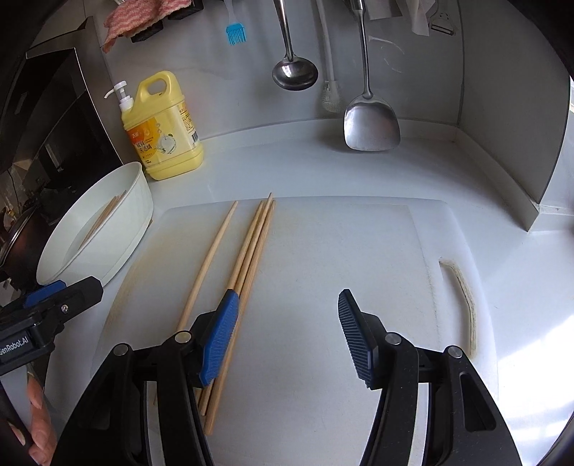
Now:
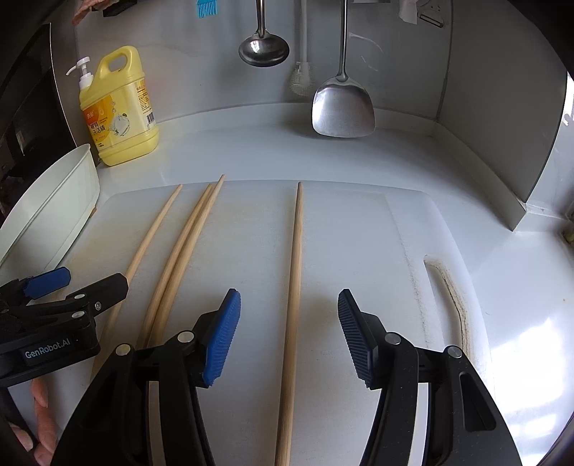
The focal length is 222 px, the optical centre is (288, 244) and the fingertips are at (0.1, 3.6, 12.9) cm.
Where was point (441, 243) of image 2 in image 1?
[455, 246]
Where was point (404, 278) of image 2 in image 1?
[422, 279]
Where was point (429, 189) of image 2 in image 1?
[448, 197]
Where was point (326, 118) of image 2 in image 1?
[357, 134]
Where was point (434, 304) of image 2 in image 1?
[448, 306]
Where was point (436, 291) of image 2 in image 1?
[452, 294]
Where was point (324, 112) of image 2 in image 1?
[355, 128]
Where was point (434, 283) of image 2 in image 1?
[450, 285]
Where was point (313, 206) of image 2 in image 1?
[342, 219]
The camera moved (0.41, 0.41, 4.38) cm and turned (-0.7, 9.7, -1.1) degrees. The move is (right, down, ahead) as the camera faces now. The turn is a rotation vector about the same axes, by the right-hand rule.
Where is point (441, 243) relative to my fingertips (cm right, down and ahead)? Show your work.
Match in image 1: (455, 246)
Lens distortion: too large to triangulate
Depth ≈ 15.6 cm
Right of the camera ≈ 13.0 cm
Down from the camera ≈ 0.0 cm
Offset = (right, down, depth) − fingertips = (13.0, 0.0, 15.6) − (0.1, 3.6, 12.9) = (12.9, -3.6, 2.7) cm
Between the fingers? no
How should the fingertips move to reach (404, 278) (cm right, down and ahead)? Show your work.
Match in image 1: (422, 279)
Lens distortion: too large to triangulate
Depth ≈ 13.6 cm
Right of the camera ≈ 8.0 cm
Down from the camera ≈ 2.3 cm
Offset = (right, down, depth) − fingertips = (8.0, 2.3, 13.6) − (0.1, 3.6, 12.9) = (7.9, -1.3, 0.7) cm
Between the fingers? no
